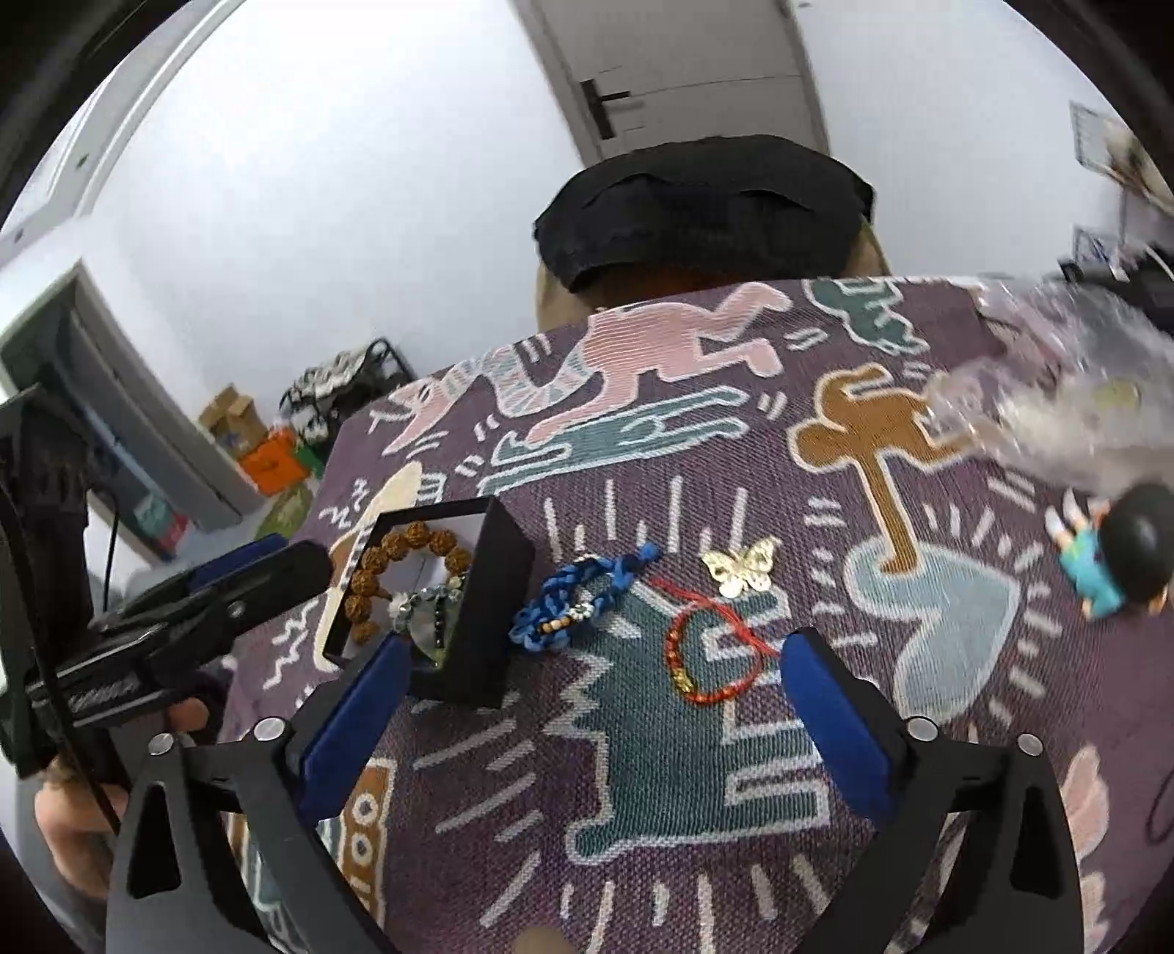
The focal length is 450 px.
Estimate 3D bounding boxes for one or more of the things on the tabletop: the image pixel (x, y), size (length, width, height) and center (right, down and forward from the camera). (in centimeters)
blue braided bracelet: [549, 621], [9.5, 4.0, 2.6], [-0.3, 6.5, 25.6] cm

